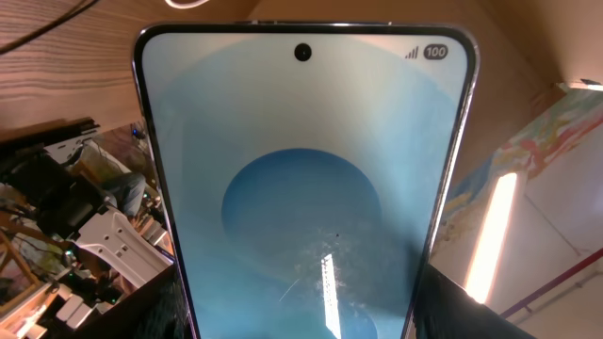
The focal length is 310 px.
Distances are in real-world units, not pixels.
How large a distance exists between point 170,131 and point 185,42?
0.069 feet

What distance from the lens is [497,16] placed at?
2.518 feet

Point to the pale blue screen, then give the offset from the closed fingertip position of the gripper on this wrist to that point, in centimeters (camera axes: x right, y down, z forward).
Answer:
(303, 188), offset (0.1, -2.9, -1.7)

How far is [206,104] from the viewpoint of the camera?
0.232ft

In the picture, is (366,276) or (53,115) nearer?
(366,276)

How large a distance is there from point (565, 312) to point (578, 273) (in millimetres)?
270

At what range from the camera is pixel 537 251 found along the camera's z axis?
7.345ft

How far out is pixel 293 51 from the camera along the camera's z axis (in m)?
0.07

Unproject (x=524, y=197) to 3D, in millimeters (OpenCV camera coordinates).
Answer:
(1822, 221, 2481)

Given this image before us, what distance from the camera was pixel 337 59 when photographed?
0.07 meters

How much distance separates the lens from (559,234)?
2.18 m

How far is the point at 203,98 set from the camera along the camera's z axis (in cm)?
7.0

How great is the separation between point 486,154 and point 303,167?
1022mm

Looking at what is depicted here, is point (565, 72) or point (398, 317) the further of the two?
point (565, 72)

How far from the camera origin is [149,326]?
0.222 feet

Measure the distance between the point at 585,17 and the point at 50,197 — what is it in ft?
3.23

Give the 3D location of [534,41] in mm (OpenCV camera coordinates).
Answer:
(572, -316, 743)

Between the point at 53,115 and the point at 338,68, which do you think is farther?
the point at 53,115
